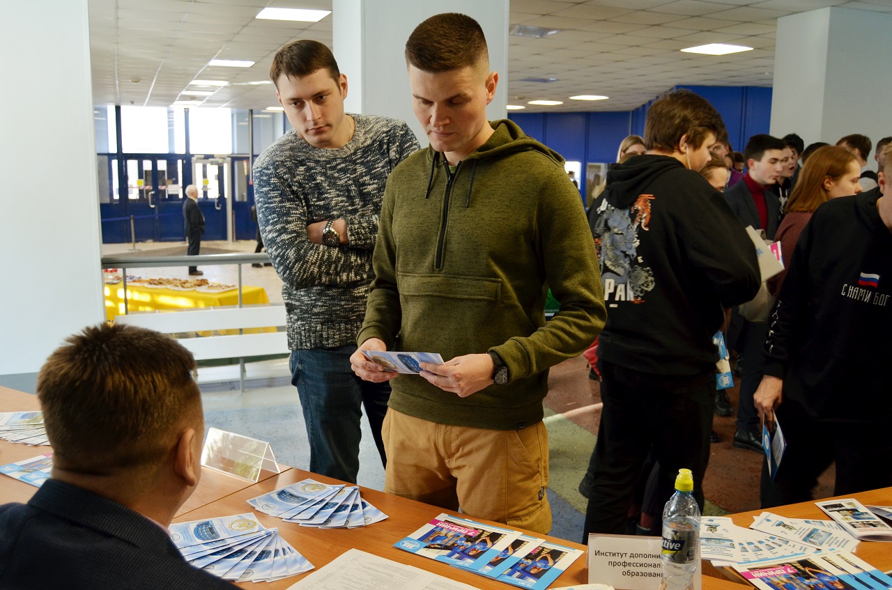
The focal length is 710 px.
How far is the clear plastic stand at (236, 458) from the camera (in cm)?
193.1
